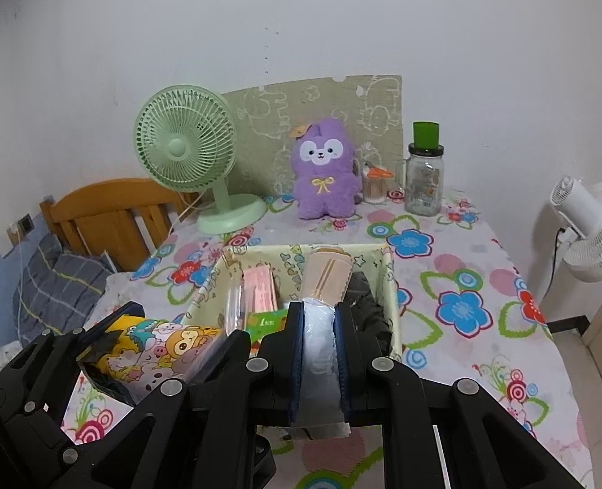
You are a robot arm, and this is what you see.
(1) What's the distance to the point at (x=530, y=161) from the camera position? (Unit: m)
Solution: approximately 0.523 m
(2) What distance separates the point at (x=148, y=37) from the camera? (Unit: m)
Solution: approximately 0.508 m
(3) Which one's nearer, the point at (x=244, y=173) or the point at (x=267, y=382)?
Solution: the point at (x=267, y=382)
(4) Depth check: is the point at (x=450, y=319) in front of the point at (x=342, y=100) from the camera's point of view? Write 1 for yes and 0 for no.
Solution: 1
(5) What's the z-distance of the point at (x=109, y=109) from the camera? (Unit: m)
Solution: approximately 0.638 m
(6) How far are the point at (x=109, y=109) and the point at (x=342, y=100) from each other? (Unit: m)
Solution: approximately 0.711 m
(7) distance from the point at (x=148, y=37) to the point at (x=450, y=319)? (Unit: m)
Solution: approximately 0.923 m
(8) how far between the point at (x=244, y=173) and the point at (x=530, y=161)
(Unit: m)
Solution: approximately 0.779 m
